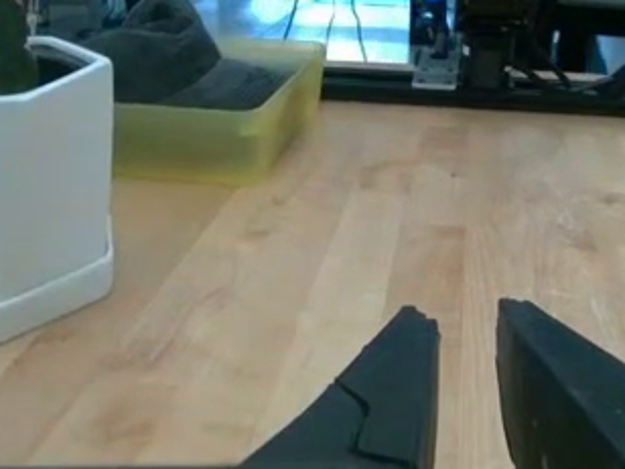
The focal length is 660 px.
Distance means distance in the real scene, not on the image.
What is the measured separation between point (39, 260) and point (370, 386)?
34.3 centimetres

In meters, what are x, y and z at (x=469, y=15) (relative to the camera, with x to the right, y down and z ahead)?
(0.170, -0.236, 0.683)

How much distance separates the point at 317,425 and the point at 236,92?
53.1 cm

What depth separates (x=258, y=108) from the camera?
21.64 inches

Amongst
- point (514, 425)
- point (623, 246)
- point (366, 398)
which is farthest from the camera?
point (623, 246)

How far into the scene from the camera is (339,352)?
0.371 meters

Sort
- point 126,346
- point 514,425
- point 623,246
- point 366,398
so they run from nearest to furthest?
point 366,398 < point 514,425 < point 126,346 < point 623,246

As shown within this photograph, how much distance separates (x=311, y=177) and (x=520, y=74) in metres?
0.326

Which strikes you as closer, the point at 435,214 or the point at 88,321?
the point at 88,321

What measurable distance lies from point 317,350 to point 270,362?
1.04 inches

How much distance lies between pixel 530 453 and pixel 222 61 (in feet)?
1.885

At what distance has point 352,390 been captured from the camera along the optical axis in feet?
0.242

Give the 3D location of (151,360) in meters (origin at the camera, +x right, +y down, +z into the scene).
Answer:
(-0.085, 0.068, 0.373)

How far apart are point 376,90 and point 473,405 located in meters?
0.493

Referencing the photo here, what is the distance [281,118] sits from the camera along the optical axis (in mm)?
583

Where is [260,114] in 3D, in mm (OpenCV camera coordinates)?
(-39, -95, 528)

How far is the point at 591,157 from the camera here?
0.595m

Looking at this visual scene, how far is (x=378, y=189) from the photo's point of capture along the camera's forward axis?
21.53 inches

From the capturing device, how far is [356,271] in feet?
1.447

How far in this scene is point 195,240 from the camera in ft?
1.594

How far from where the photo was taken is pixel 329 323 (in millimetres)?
393

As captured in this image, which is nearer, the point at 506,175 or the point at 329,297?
the point at 329,297

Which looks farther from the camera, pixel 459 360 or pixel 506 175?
pixel 506 175
